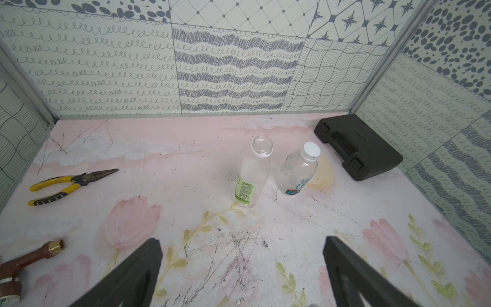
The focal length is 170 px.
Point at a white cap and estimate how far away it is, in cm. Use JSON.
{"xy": [311, 150], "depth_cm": 37.8}
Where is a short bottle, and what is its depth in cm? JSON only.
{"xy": [254, 170], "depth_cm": 33.4}
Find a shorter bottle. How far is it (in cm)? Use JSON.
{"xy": [299, 167], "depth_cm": 40.6}
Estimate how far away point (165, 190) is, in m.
0.44
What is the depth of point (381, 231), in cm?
46.0
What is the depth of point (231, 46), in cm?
52.9
